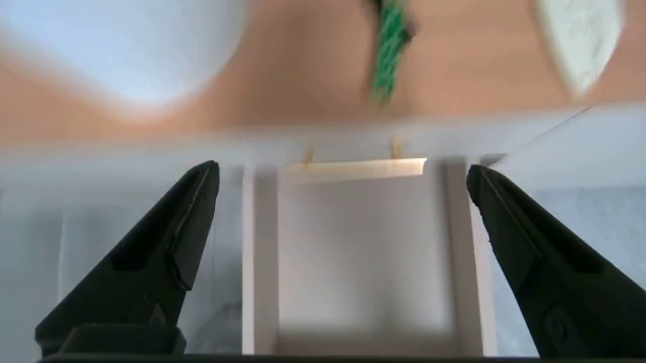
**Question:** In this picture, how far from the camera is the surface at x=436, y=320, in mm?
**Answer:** about 574 mm

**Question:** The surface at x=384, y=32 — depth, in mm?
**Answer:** about 244 mm

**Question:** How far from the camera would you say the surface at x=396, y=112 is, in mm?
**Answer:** about 242 mm

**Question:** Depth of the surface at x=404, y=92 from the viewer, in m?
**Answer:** about 0.244 m

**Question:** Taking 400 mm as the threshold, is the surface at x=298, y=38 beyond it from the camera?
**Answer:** no

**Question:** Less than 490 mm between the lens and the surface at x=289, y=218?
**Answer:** no

